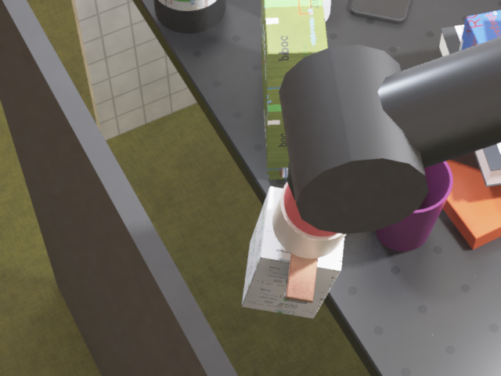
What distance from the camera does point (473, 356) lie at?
45.53 inches

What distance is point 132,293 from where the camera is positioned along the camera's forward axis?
107.0 cm

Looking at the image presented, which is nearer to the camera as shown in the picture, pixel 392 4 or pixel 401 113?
pixel 401 113

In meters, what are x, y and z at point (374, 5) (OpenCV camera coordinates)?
(0.152, -0.222, 1.416)

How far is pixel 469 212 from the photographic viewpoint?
1226 mm

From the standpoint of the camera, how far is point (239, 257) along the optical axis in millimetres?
1944

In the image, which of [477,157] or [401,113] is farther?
[477,157]

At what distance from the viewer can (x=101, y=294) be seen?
1.33 meters

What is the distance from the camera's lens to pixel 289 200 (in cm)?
91.1

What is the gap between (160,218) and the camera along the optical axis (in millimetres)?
1990

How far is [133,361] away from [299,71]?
0.58 metres

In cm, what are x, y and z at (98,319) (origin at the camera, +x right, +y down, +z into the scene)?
(-19.6, 17.0, 149.2)

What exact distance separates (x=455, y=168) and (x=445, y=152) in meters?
0.47

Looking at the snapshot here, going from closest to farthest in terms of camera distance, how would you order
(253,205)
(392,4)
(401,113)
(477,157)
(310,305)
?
(401,113)
(310,305)
(477,157)
(392,4)
(253,205)

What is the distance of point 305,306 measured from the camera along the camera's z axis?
1076 millimetres

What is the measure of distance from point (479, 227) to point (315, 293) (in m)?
0.26

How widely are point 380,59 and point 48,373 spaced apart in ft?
3.79

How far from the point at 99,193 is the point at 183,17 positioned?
0.43 metres

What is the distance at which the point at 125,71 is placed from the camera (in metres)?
1.97

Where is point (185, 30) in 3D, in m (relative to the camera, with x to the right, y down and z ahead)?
(-0.078, -0.190, 1.402)

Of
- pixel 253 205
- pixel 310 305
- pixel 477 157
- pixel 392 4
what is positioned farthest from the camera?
pixel 253 205

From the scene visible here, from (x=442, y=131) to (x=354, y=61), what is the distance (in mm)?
80

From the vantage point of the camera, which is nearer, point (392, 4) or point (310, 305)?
point (310, 305)
